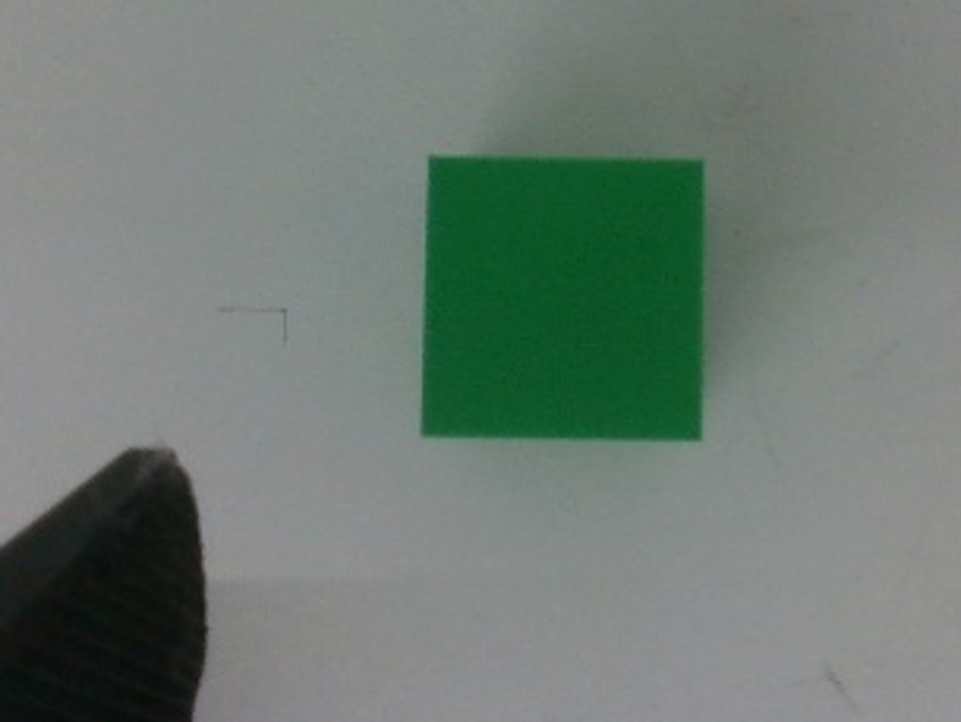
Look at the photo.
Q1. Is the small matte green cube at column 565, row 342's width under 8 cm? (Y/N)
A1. Y.

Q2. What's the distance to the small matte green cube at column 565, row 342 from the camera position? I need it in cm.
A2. I'd estimate 24.7 cm.

